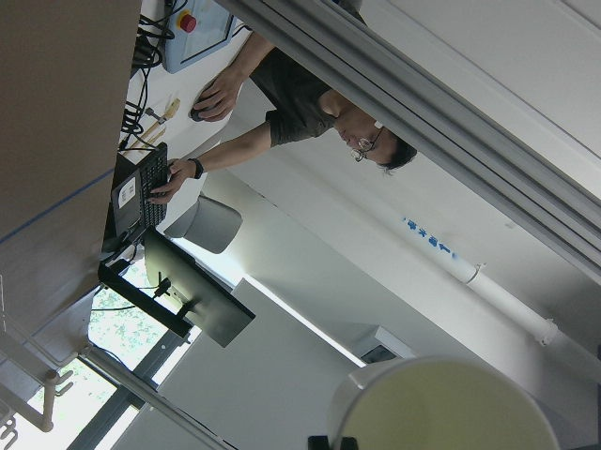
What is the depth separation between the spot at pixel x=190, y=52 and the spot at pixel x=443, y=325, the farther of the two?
It's 153.3 cm farther away.

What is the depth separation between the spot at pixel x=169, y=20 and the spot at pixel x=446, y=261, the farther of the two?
It's 174.5 cm farther away.

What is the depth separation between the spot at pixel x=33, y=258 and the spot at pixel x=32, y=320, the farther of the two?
It's 15.1 cm farther away.

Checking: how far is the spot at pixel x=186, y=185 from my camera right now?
Around 150.3 cm.

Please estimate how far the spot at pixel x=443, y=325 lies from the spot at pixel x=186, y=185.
About 163.1 cm, straight-line.

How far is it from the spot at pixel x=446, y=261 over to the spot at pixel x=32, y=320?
~213.3 cm

